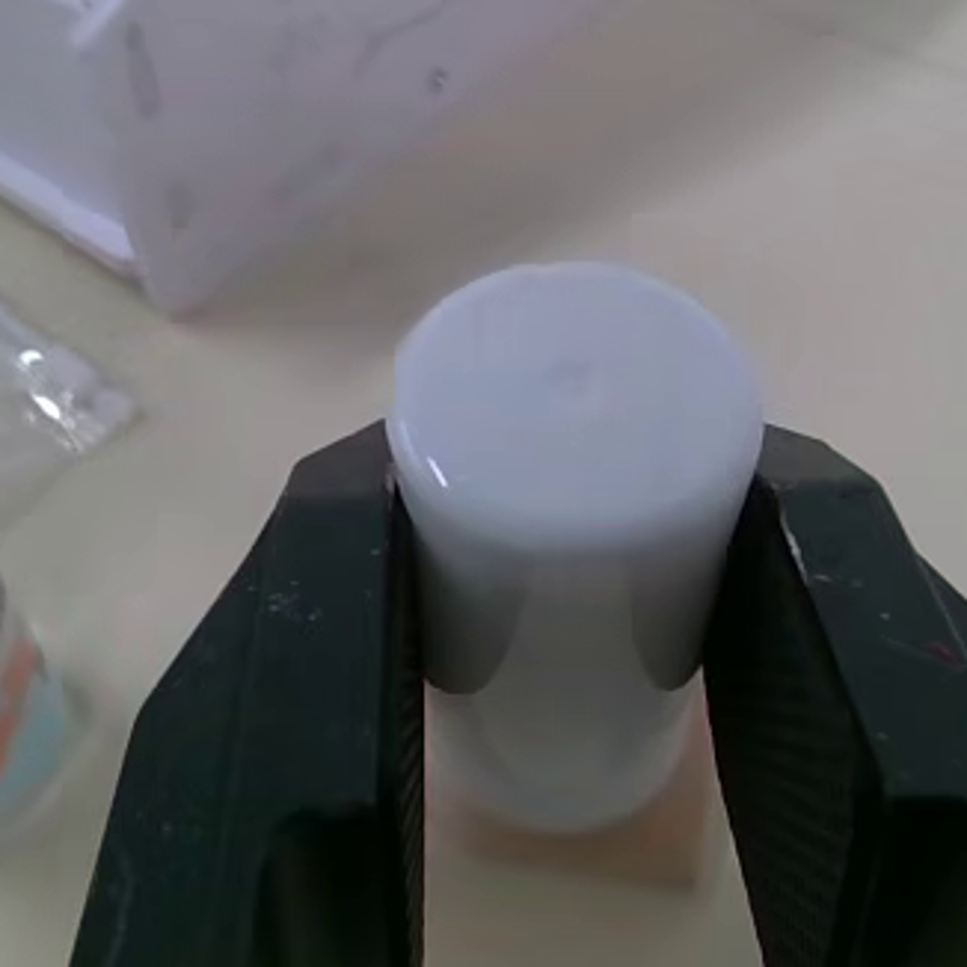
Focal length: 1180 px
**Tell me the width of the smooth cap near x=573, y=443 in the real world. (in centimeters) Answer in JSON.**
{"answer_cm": 2.2}

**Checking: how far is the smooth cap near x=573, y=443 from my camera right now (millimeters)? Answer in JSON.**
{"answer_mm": 77}

